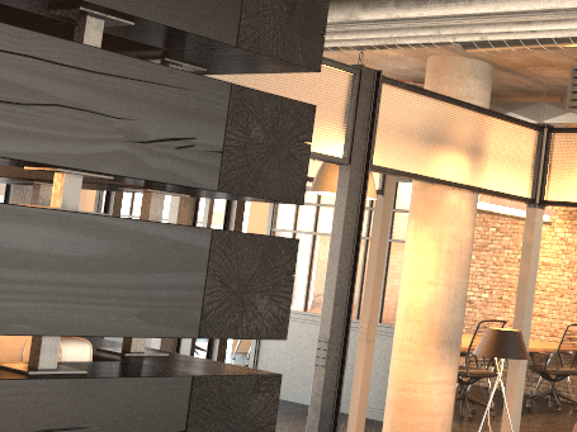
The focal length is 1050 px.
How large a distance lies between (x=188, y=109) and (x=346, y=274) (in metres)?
4.04

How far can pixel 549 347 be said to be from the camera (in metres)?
12.5

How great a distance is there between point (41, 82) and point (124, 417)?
0.82m

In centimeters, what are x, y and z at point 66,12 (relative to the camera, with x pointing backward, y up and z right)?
(-284, 49, -51)

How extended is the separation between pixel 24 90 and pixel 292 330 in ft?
29.8

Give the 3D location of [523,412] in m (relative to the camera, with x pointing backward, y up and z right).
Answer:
(-11.84, -2.25, 2.60)

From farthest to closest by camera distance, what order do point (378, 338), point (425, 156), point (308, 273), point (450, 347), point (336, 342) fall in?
point (308, 273), point (378, 338), point (450, 347), point (425, 156), point (336, 342)

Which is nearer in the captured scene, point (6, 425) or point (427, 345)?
point (6, 425)

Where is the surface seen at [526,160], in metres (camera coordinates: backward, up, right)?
(-7.97, 0.43, 1.77)

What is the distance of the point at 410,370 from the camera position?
768 cm

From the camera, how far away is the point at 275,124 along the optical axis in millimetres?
3064

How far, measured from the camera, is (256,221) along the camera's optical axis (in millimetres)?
16433

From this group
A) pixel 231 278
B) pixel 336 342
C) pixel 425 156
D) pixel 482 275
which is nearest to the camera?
pixel 231 278

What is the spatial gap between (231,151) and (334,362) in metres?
3.99

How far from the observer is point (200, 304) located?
2.94m

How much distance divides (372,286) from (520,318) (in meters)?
1.61

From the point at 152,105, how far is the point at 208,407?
0.80 meters

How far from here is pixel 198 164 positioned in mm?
2909

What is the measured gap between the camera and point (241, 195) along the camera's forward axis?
3007mm

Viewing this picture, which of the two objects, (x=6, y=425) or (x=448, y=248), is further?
(x=448, y=248)

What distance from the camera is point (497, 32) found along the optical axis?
5216mm

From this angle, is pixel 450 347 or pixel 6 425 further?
pixel 450 347

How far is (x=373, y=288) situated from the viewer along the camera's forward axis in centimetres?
924
